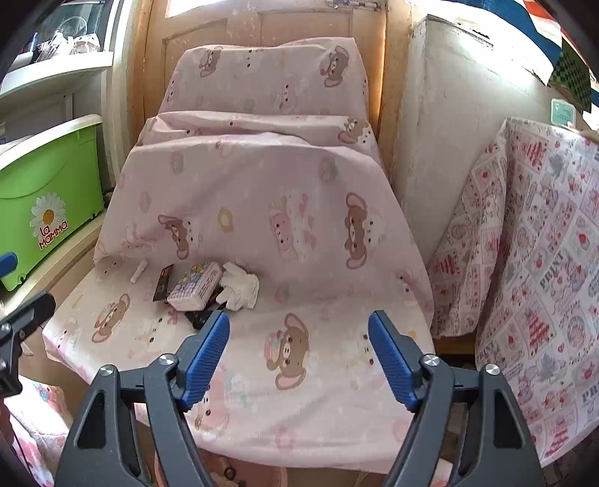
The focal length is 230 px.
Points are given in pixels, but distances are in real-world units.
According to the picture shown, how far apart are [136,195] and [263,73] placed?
321 millimetres

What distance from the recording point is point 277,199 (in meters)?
0.269

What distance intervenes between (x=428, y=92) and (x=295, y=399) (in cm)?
46.6

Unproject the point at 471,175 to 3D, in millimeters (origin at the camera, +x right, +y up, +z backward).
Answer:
(303, 136, -307)

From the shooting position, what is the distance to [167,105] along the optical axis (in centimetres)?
36.8

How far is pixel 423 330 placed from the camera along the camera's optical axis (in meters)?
0.262

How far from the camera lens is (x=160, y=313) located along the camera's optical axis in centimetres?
26.5

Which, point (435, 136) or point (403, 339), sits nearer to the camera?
point (403, 339)

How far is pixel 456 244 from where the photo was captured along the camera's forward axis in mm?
357

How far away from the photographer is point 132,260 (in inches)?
13.80

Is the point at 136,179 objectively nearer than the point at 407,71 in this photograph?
Yes

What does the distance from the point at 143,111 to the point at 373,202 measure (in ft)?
2.440

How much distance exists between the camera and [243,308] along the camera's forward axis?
11.40 inches

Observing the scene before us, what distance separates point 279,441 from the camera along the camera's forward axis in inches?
6.18

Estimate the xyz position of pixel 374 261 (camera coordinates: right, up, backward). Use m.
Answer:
(0.102, -0.012, -0.301)

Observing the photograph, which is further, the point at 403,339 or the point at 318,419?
the point at 318,419

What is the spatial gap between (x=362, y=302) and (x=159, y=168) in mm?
341

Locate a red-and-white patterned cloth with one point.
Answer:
(532,262)
